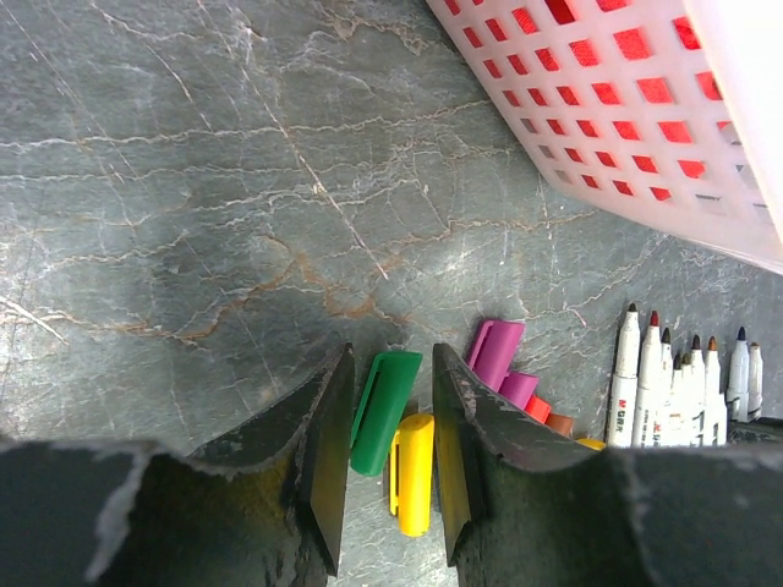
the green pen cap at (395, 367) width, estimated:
1.3 centimeters
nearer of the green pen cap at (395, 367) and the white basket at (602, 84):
the white basket
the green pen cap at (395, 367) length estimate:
4.1 centimeters
